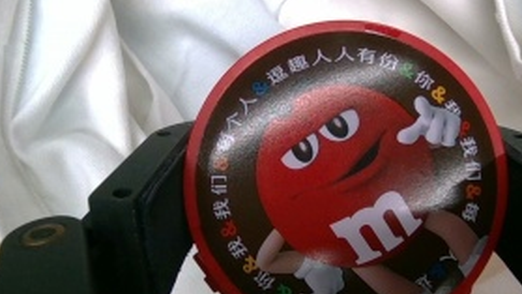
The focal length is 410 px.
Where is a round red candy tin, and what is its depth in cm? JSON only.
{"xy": [345, 175], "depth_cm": 8.1}
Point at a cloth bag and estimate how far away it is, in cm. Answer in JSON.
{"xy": [90, 23], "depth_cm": 16.5}
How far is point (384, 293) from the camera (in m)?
0.082
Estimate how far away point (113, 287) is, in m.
0.072
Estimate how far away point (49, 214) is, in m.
0.153
